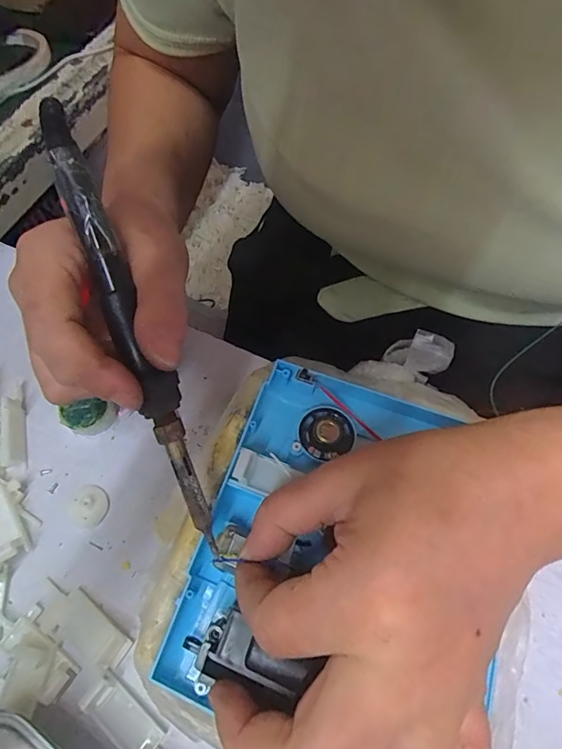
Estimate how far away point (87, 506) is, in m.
0.257
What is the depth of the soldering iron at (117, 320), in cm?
18.7
